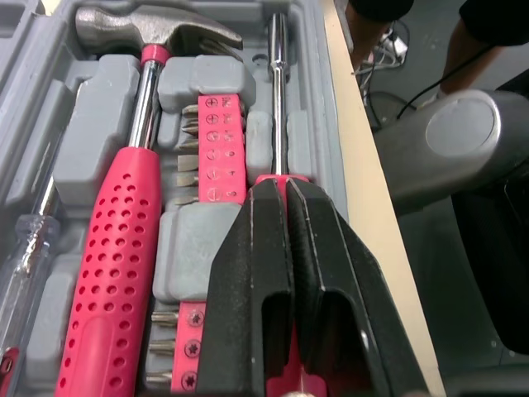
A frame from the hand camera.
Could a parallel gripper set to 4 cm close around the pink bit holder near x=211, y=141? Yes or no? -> Yes
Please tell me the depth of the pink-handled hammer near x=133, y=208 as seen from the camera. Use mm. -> 103 mm
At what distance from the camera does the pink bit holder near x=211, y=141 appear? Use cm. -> 11.7 cm
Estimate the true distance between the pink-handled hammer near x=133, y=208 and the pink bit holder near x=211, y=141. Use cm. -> 3.6 cm
